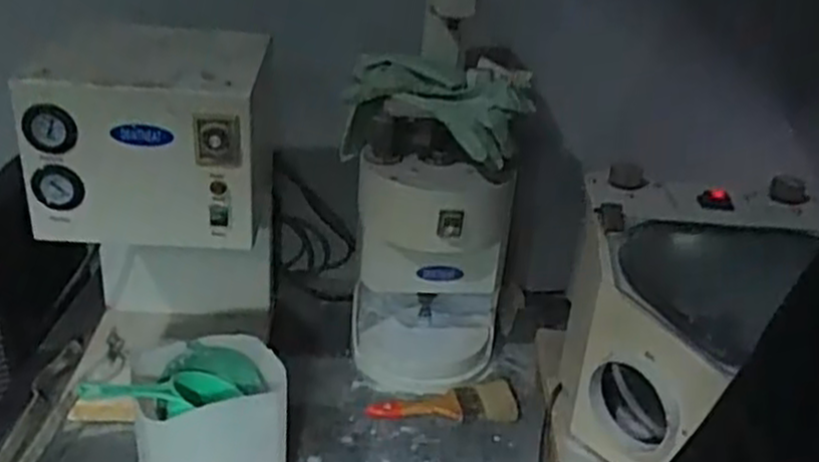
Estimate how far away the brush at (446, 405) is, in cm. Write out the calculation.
Opposite edges: (366, 407), (519, 407)
Actual size across the line of sight ≈ 20.6 cm
Size in the image = 519 - 366 = 153 px
Focal length ≈ 810 px
Depth = focal length * actual size / size in the image = 810 * 20.6 / 153 = 109.1 cm
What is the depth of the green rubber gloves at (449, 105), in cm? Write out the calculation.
Opposite edges: (343, 96), (535, 110)
Actual size across the line of sight ≈ 25.9 cm
Size in the image = sqrt((535 - 343)^2 + (110 - 96)^2) = 193 px
Depth = focal length * actual size / size in the image = 810 * 25.9 / 193 = 108.7 cm
